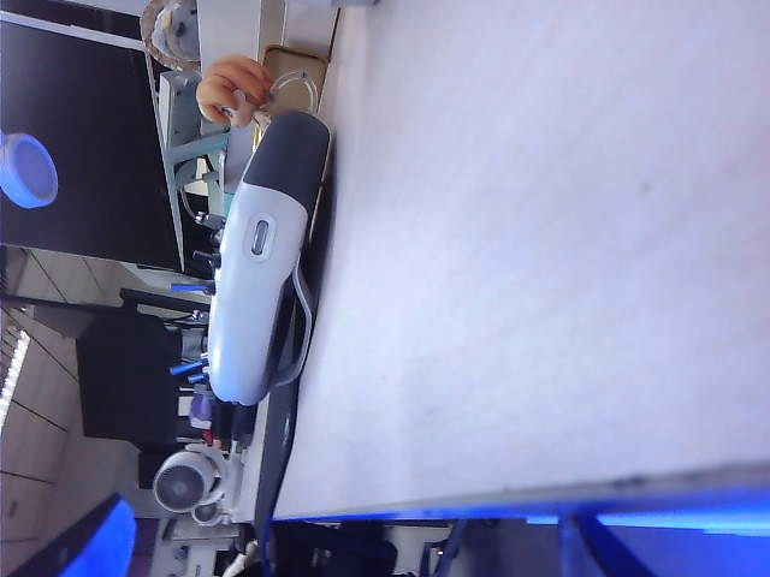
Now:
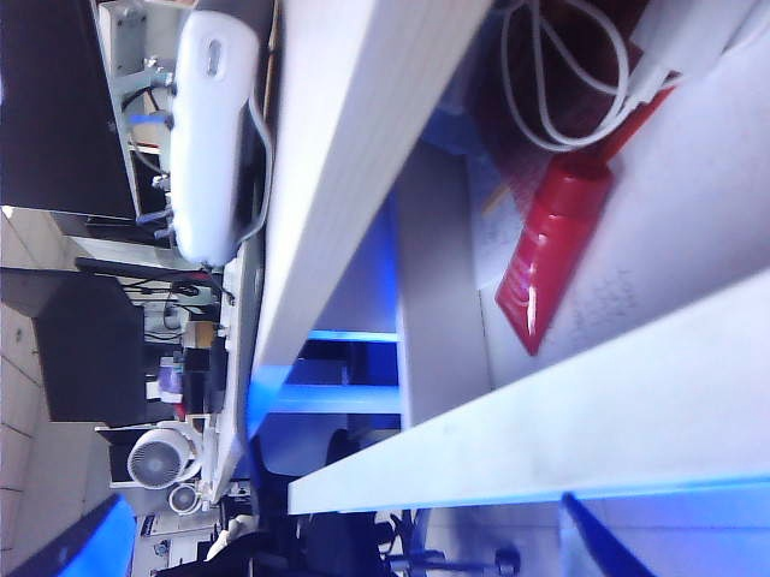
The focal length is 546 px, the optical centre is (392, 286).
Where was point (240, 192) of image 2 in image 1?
[276, 350]
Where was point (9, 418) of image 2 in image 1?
[46, 410]
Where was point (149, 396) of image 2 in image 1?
[180, 412]
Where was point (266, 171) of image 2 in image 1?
[305, 331]
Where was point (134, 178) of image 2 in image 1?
[181, 236]
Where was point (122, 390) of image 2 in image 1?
[154, 411]
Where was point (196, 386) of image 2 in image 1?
[225, 418]
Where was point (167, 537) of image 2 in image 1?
[187, 543]
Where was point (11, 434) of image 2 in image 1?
[48, 427]
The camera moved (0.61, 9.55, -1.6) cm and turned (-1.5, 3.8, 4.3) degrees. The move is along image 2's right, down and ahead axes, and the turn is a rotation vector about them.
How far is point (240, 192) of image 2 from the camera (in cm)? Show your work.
Match in image 1: (276, 350)
Lens distortion: small
Corrected for the turn = (276, 350) rotated by (1.5, -3.8, -4.3) degrees = (243, 346)
Shift in y = 346 - 192 = 154 px
Pixels from centre = 346 - 286 = 60 px
Depth = (focal length · move down - pixels from centre · move ahead) / shift = (546 · 9.55 - 60 · (-1.6)) / 154 = (5214.3 - (-96)) / 154 = 5310.3 / 154 = 34.5 cm
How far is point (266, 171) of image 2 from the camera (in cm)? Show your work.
Match in image 1: (305, 331)
Lens distortion: small
Corrected for the turn = (305, 331) rotated by (1.5, -3.8, -4.3) degrees = (271, 325)
Shift in y = 325 - 171 = 154 px
Pixels from centre = 325 - 286 = 39 px
Depth = (focal length · move down - pixels from centre · move ahead) / shift = (546 · 9.55 - 39 · (-1.6)) / 154 = (5214.3 - (-62.4)) / 154 = 5276.7 / 154 = 34.3 cm
